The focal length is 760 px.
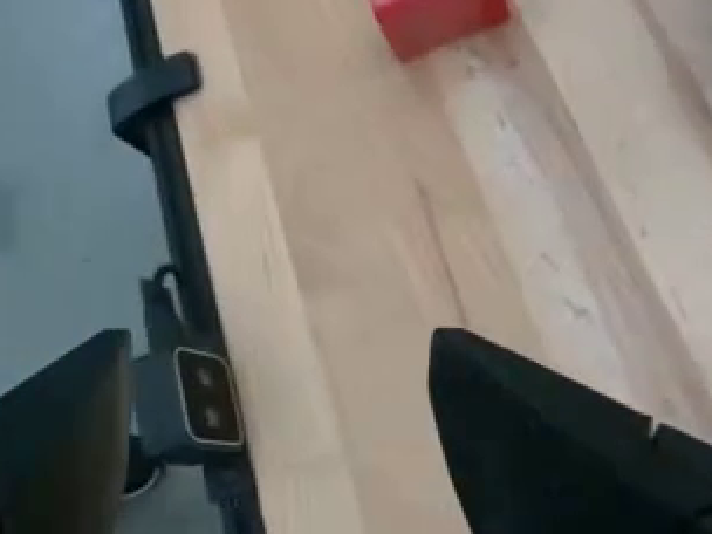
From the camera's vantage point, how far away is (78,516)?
0.074 metres

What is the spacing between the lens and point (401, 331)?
34.9 cm

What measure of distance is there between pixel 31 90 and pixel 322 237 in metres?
1.494

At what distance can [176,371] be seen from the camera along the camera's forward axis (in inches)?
12.64

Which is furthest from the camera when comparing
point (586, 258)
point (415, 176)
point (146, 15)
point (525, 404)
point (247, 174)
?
point (146, 15)

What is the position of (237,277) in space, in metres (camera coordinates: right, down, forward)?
(-0.061, 0.005, 0.382)

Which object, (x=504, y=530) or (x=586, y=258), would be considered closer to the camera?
(x=504, y=530)

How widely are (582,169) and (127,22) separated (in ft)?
0.944

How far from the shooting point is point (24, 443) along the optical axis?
0.065 meters

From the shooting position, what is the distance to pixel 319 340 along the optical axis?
1.176 ft

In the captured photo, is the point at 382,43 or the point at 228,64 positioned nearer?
the point at 382,43

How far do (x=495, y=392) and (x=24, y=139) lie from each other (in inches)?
66.87

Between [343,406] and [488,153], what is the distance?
0.433 ft

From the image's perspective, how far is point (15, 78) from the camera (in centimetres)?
164.4

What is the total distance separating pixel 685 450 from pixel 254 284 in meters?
0.314

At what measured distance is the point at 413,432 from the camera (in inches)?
13.19

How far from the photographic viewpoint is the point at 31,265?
1473 millimetres

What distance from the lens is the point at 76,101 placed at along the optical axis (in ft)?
5.114

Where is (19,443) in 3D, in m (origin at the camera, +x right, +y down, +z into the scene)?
(-0.031, 0.016, 0.065)

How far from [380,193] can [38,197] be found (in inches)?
52.95

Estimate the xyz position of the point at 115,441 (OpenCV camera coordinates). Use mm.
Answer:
(-29, 21, 87)

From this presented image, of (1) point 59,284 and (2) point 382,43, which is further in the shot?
(1) point 59,284

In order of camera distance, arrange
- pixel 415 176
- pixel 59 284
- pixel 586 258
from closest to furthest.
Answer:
pixel 586 258
pixel 415 176
pixel 59 284
